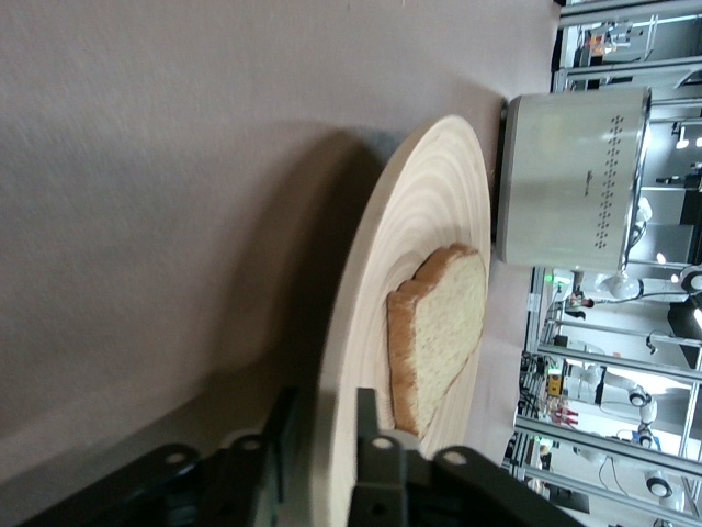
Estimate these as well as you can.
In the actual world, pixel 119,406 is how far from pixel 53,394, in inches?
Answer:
About 0.8 inches apart.
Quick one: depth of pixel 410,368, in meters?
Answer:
It's about 0.268 meters away.
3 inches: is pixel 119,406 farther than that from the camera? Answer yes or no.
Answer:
Yes.
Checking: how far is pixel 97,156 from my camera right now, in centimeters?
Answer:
11.3 centimeters or so.
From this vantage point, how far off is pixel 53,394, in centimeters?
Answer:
11.0 centimeters or so.
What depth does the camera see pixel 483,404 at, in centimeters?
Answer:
75.7 centimeters, roughly.
